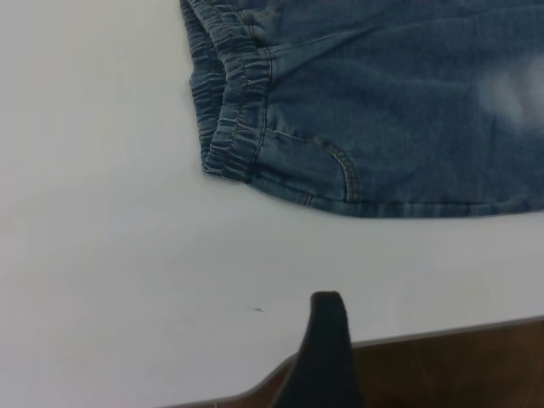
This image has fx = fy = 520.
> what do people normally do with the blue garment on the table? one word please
wear
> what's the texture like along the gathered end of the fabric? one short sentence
it's bunched up into lots of small ridges and wrinkles.
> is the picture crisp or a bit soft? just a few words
a bit soft and grainy
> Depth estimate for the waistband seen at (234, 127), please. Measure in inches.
18.0
